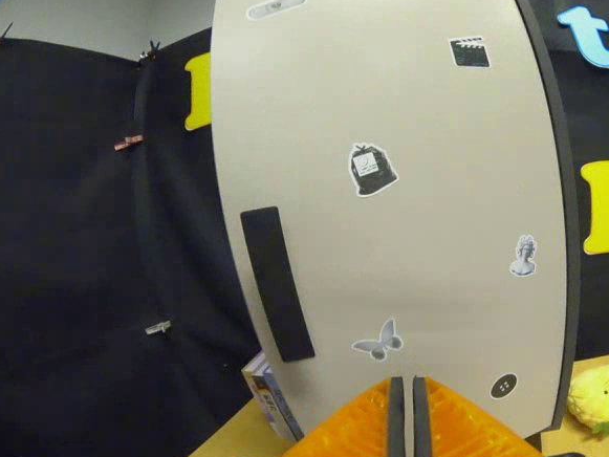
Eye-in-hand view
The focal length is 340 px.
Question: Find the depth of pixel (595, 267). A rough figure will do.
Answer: 71 centimetres

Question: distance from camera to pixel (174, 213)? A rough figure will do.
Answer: 110 centimetres

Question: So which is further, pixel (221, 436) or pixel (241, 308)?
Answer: pixel (241, 308)

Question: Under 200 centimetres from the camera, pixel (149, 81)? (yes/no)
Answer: yes

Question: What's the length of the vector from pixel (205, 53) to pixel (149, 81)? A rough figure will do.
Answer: 26 centimetres

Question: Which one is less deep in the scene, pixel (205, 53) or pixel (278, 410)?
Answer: pixel (278, 410)

